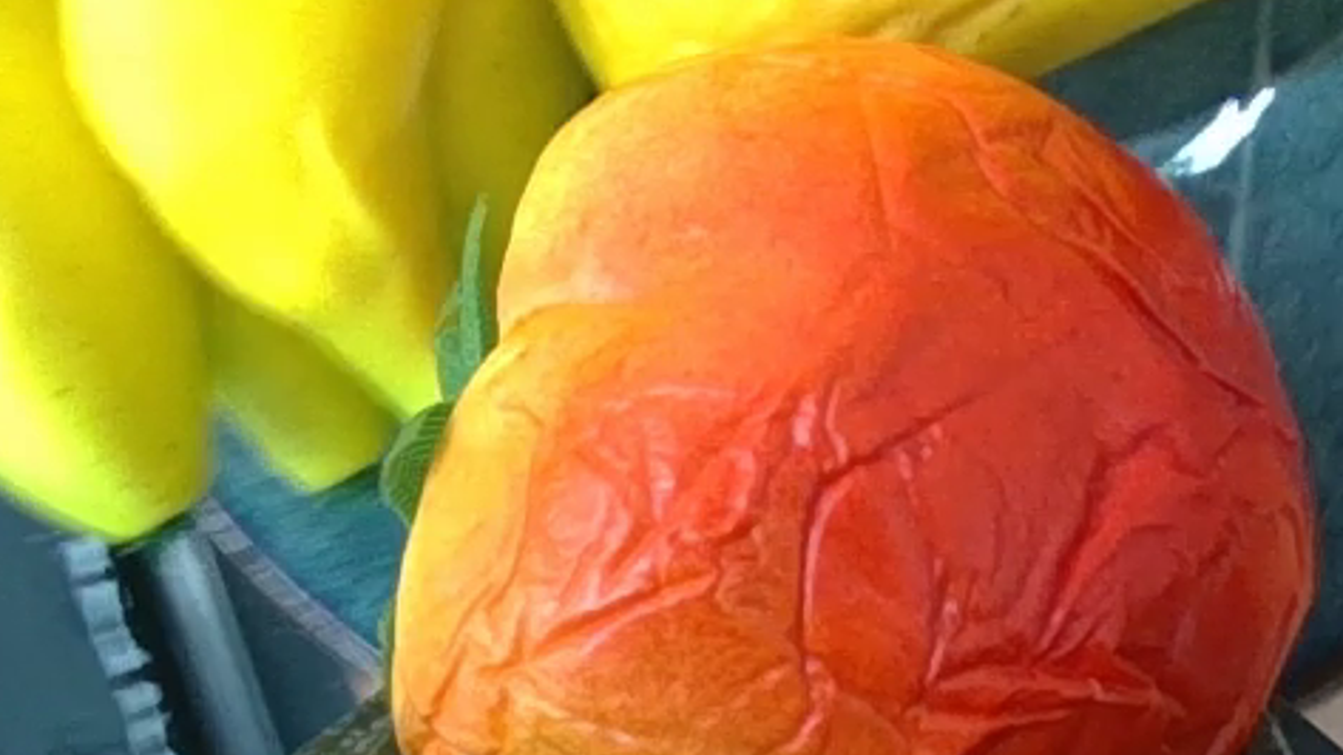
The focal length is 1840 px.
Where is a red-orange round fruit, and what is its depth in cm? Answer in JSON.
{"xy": [853, 532], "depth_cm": 11.2}
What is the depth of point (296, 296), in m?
0.170
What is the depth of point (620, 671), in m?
0.112
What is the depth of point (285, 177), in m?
0.160
